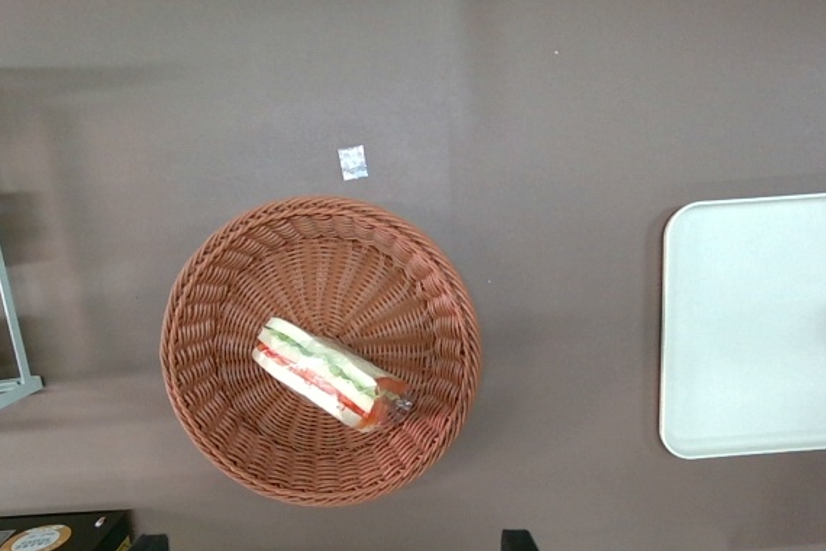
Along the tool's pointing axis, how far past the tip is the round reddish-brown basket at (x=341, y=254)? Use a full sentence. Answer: The forward offset of the round reddish-brown basket at (x=341, y=254) from the gripper's fingertips along the approach axis is 39.8 cm.
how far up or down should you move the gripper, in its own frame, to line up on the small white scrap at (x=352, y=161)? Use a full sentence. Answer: The TCP, moving up or down in the gripper's own frame to center on the small white scrap at (x=352, y=161), needs to go 15.4 cm up.
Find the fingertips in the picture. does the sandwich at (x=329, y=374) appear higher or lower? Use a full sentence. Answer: The sandwich at (x=329, y=374) is higher in the picture.
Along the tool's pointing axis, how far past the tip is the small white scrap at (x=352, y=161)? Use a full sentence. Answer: The forward offset of the small white scrap at (x=352, y=161) from the gripper's fingertips along the approach axis is 41.1 cm.
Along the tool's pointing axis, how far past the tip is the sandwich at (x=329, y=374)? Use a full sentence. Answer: The forward offset of the sandwich at (x=329, y=374) from the gripper's fingertips along the approach axis is 31.4 cm.
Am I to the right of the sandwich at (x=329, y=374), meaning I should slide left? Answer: yes
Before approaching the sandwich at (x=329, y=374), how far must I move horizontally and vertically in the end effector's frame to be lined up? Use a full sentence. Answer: The in-plane displacement from the gripper axis to the sandwich at (x=329, y=374) amounts to 2.4 cm left and 3.4 cm down.
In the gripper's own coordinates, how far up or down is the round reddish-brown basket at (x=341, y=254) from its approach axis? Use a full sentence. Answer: In the tool frame, the vertical correction needed to align with the round reddish-brown basket at (x=341, y=254) is 6.5 cm up.
